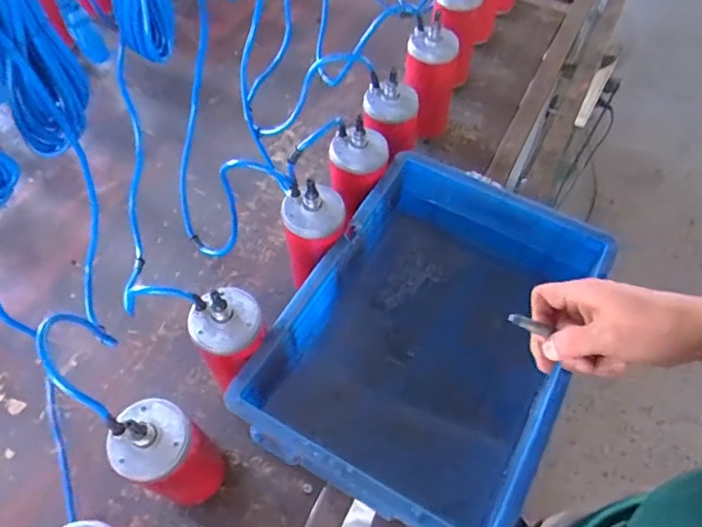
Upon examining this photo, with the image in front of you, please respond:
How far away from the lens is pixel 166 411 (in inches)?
20.03

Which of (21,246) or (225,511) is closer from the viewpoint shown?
(225,511)

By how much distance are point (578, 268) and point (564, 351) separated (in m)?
0.273

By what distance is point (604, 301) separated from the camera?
1.490 feet

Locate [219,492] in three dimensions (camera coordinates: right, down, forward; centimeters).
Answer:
(-15.3, 26.6, 62.9)

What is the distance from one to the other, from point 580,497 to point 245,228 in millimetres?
1073

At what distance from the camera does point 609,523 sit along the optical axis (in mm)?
458

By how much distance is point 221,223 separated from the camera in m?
0.828

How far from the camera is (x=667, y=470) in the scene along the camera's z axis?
135.1 centimetres

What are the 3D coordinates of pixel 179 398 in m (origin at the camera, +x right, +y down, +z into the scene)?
(-0.221, 0.174, 0.694)

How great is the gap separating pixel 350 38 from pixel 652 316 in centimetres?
91.2

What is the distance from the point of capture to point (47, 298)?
75.7 centimetres

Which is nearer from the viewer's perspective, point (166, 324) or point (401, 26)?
point (166, 324)

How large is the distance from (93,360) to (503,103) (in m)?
0.825

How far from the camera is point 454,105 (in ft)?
3.111

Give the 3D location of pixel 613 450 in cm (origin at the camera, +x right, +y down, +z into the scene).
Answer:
(68.0, 48.5, 140.0)

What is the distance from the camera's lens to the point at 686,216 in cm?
172.2

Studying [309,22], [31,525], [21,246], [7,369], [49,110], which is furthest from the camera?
[309,22]

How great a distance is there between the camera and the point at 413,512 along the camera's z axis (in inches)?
19.13

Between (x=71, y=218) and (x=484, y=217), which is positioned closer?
(x=484, y=217)

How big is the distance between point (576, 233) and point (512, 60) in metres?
0.527

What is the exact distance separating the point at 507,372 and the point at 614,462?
2.755ft

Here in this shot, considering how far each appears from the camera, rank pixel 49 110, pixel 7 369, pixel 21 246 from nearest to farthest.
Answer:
1. pixel 49 110
2. pixel 7 369
3. pixel 21 246
